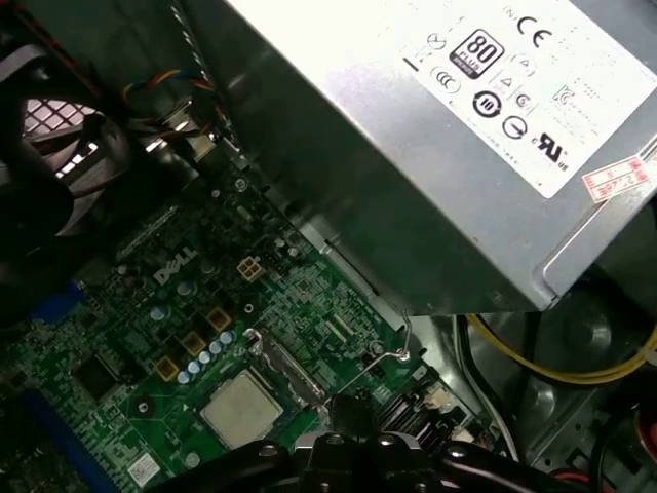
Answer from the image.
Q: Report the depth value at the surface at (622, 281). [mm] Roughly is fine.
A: about 219 mm
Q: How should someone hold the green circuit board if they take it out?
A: by its edges, while grounded
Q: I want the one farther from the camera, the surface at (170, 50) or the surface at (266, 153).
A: the surface at (266, 153)
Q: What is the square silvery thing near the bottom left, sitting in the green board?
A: a computer processor
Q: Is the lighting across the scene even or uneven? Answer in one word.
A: Uneven
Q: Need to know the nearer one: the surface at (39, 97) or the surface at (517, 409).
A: the surface at (39, 97)
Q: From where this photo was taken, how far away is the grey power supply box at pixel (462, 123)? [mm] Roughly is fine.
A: about 93 mm
